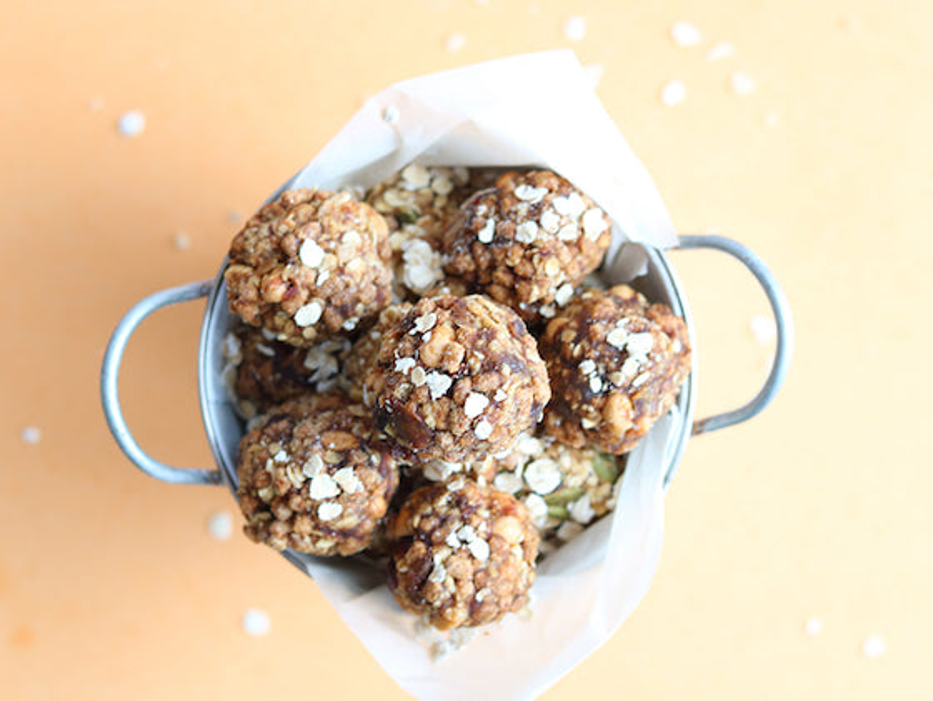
<question>How far does the white paper lining lie from the point of view of this shot?</question>
<answer>34.4 cm</answer>
<question>Would you say the dark brown energy ball at (457,378) is behind the surface at (742,452), depth-wise, from the camera's view?</question>
<answer>nope</answer>
<question>For the log: distance between the metal bucket at (230,422) and the white paper lining at (638,212)?</question>
<answer>12.0 cm</answer>
